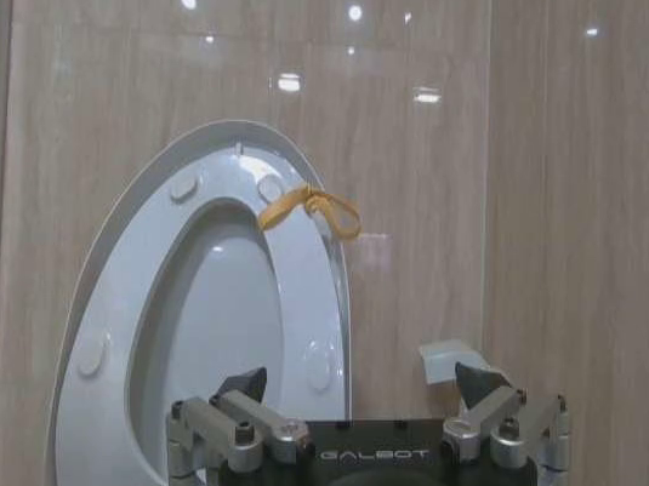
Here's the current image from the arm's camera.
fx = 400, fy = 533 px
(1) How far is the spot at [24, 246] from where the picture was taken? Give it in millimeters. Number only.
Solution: 737
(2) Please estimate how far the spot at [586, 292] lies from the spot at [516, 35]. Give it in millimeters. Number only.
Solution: 365
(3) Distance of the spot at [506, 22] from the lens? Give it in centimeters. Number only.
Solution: 65.1
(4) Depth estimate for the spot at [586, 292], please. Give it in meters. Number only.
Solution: 0.380
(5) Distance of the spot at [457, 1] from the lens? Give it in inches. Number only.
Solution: 28.4
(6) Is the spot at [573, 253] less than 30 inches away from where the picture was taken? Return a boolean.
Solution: True
